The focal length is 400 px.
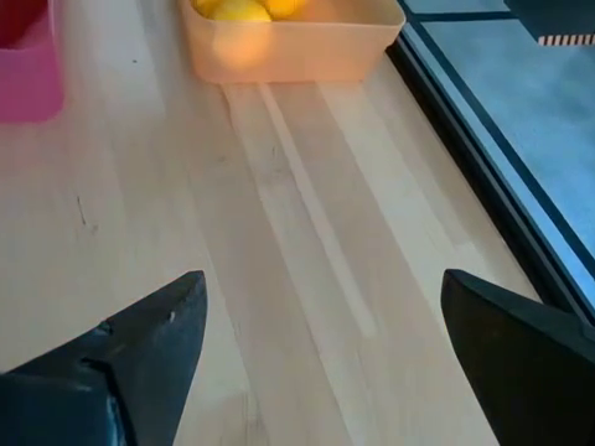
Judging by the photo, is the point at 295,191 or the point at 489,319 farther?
the point at 295,191

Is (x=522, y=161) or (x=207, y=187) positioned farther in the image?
(x=522, y=161)

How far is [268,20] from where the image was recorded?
0.335m

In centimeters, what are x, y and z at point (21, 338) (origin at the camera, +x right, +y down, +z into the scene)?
(-15.4, 6.5, 21.8)

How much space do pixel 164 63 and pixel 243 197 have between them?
148 mm

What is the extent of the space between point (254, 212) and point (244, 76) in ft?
0.427

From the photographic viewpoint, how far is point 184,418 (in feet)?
0.726

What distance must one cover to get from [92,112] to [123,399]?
0.295m

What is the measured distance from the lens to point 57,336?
0.733 ft

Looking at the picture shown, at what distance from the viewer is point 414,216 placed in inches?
13.13

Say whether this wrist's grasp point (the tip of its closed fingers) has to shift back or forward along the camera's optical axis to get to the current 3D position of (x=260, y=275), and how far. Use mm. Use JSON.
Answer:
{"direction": "forward", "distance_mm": 164}

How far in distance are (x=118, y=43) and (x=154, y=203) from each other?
0.165 metres

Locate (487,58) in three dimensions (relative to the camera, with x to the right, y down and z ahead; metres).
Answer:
(0.967, -0.837, 2.069)

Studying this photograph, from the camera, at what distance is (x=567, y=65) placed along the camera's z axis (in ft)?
7.331

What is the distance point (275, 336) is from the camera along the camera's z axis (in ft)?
0.842

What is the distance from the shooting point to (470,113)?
71.14 inches

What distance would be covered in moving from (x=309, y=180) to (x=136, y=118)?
0.470 ft

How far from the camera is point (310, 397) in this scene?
0.802 ft

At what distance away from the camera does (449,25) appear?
2135mm

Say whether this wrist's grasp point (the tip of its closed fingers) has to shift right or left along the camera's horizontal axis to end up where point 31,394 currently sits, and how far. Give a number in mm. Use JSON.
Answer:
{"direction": "left", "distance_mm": 36}

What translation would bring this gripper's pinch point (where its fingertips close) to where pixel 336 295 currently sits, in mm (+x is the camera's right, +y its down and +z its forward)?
(20, 32, 172)

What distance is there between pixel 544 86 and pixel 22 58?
7.880 feet

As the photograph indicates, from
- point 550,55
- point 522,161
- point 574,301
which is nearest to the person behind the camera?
point 574,301

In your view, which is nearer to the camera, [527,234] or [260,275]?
[260,275]

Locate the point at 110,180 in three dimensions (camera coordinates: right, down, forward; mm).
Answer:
(-131, -30, 278)

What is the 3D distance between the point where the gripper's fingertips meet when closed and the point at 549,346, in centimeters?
5.4

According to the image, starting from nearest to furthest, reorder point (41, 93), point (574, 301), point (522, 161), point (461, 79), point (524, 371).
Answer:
point (524, 371) → point (41, 93) → point (574, 301) → point (522, 161) → point (461, 79)
